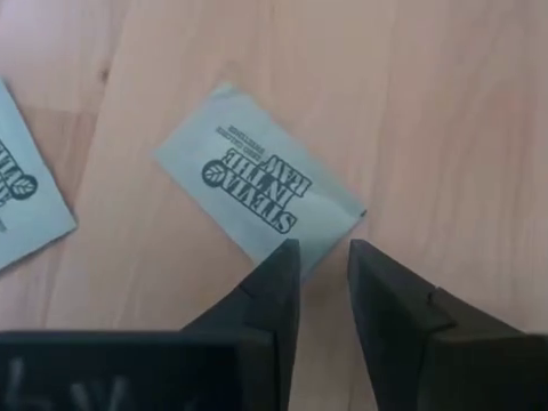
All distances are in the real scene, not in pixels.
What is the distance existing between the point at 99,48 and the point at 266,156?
0.07m

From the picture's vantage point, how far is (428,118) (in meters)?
0.11

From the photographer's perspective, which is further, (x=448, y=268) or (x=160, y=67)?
(x=160, y=67)

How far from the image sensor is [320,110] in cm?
11.5

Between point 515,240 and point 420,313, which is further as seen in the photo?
point 515,240

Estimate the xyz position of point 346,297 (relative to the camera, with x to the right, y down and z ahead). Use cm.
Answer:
(2.0, 2.6, 10.4)

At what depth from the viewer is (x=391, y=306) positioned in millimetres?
75

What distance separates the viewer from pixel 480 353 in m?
0.05

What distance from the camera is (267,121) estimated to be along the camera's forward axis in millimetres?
116

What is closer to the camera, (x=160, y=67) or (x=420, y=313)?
(x=420, y=313)

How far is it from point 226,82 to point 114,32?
0.144 ft

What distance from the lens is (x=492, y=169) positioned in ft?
0.35

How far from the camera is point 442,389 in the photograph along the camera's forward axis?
0.06m

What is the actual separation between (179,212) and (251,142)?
0.100 feet

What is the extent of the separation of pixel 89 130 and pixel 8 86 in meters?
0.04

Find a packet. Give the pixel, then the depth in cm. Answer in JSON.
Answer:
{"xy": [260, 188], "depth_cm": 11.2}

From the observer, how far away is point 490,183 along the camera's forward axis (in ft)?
0.35

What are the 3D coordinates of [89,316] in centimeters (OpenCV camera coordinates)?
(-5.4, 3.2, 11.0)
